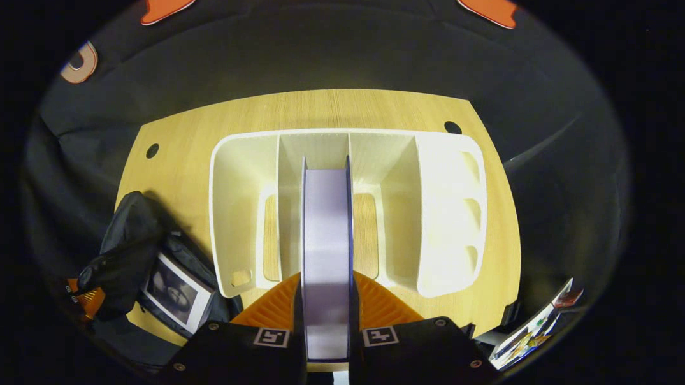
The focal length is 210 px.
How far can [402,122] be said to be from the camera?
1.469ft

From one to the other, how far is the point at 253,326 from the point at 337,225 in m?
0.085

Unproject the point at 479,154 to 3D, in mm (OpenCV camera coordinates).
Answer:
(187, -58, 226)

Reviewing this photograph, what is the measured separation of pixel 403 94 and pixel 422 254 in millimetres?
475

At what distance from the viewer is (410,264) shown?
0.766ft

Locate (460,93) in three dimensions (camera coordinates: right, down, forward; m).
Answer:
(0.350, -0.320, 0.448)

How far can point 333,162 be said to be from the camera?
0.274 m

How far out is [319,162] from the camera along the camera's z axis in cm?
27.3

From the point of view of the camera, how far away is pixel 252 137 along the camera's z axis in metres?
0.204

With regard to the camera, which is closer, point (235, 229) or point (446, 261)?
point (446, 261)

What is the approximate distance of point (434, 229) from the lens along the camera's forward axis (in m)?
0.217

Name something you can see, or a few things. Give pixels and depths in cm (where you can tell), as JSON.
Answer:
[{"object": "schoolbag", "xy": [125, 245]}, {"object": "bookshelf", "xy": [447, 213], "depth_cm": 22.1}]

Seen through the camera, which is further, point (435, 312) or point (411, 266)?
point (435, 312)

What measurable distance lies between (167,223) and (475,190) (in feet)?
1.805

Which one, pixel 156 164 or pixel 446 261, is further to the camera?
pixel 156 164

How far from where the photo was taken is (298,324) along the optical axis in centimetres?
7.6

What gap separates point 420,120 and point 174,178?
62.8 cm

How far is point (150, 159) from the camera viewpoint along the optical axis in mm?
373
